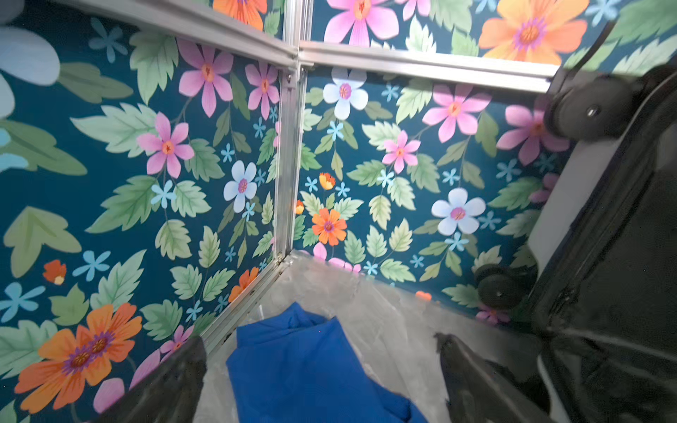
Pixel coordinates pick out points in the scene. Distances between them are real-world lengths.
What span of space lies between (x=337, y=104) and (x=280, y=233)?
310 millimetres

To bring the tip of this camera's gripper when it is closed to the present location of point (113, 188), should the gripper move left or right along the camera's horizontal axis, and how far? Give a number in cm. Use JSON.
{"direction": "left", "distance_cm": 21.7}

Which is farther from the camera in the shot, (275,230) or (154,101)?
(275,230)

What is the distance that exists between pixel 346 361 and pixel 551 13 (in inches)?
21.34

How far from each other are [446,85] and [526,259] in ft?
1.087

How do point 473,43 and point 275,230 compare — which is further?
point 275,230

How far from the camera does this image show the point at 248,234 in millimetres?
483

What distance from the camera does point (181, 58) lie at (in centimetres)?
26.7

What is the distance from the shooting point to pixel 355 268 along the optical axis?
572 mm

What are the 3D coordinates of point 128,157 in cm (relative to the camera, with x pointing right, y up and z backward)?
(-20.7, 5.6, -24.7)

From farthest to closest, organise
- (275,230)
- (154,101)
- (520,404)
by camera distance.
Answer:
(275,230) → (154,101) → (520,404)

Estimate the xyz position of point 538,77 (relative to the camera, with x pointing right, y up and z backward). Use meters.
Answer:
(0.303, 0.182, -0.336)

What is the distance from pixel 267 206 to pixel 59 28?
372mm

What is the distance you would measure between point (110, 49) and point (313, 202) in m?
0.403

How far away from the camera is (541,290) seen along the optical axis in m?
0.307

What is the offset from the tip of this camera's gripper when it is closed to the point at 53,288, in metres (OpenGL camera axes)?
(-0.249, -0.013, -0.121)

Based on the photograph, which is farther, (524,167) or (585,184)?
(524,167)

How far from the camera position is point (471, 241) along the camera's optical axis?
18.15 inches

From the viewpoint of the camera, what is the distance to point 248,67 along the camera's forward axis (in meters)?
0.364

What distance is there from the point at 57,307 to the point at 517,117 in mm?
625

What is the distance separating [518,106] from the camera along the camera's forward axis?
14.69 inches

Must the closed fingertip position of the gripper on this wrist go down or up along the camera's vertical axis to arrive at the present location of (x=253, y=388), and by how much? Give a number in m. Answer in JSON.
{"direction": "down", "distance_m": 0.149}

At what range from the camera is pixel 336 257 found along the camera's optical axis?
0.586 m

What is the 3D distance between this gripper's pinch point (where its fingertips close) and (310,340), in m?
0.286

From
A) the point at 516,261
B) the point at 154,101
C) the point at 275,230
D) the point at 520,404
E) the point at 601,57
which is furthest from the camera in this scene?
the point at 275,230

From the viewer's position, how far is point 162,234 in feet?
1.003

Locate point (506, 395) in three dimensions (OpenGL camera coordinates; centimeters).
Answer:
(5.0, -4.7, -6.5)
